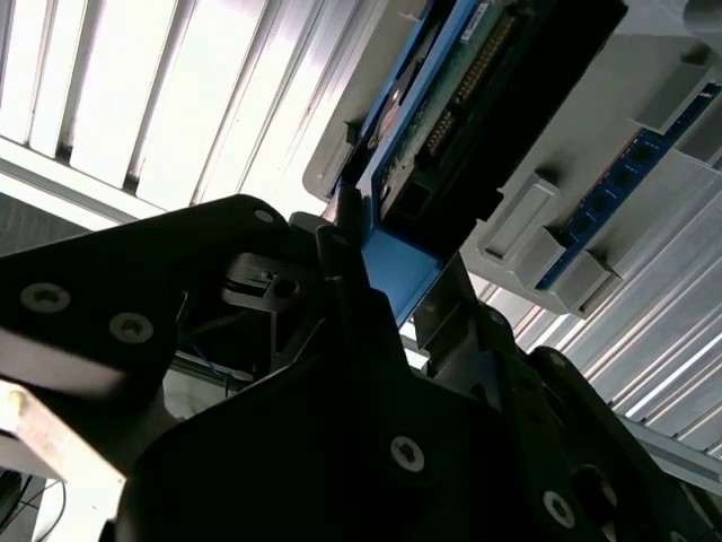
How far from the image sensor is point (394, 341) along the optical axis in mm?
84

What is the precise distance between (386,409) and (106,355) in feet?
0.134

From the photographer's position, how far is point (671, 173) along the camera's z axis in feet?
0.859

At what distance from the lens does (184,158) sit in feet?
0.857

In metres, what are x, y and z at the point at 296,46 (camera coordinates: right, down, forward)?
(-0.033, -0.116, 0.232)

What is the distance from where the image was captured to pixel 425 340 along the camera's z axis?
0.132 meters

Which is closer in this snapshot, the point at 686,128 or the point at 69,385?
the point at 69,385

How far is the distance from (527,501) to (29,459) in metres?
0.075

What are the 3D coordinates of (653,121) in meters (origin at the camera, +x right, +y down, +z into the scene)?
(0.155, -0.077, 0.233)

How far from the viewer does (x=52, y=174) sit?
0.265 meters

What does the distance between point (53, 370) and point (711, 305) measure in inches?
15.31

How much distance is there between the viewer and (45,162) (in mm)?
260

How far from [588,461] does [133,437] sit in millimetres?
84

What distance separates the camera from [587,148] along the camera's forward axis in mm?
252

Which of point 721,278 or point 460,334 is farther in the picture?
point 721,278

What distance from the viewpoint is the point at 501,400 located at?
3.31 inches

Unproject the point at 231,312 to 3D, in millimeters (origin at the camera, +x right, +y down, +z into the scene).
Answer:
(-30, 10, 105)

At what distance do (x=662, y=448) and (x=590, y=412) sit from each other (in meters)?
0.382

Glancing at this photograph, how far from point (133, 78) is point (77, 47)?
30 millimetres

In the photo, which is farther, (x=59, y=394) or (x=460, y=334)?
(x=460, y=334)

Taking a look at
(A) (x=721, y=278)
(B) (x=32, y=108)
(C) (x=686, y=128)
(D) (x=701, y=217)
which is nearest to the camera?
(C) (x=686, y=128)

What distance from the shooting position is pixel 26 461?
0.226ft

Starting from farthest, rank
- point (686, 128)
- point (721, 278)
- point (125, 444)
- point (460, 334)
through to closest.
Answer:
point (721, 278) > point (686, 128) > point (460, 334) > point (125, 444)
